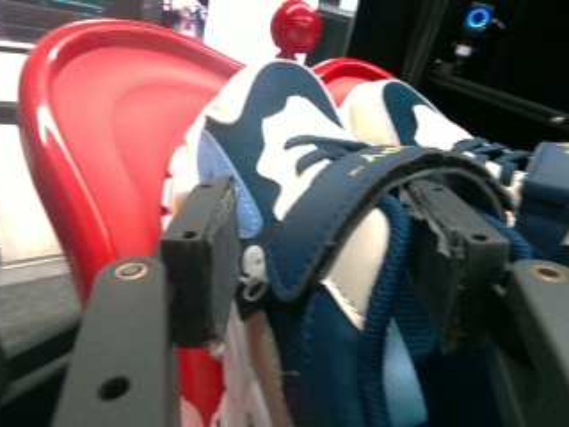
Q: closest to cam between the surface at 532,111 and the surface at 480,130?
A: surface at 532,111
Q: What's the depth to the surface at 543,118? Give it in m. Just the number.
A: 1.08
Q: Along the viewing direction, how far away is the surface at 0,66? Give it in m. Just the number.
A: 1.20
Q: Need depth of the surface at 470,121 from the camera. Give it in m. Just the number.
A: 1.30
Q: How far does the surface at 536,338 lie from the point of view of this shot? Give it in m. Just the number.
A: 0.06
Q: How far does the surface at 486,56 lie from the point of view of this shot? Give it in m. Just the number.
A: 1.27
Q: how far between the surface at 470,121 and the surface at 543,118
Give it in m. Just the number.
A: 0.25
